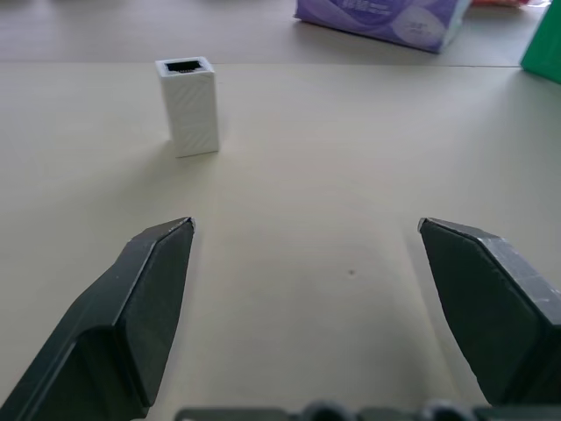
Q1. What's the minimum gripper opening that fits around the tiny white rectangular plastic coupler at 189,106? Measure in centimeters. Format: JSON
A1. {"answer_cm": 2.0}

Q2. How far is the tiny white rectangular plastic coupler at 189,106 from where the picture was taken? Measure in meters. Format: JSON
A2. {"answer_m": 0.139}

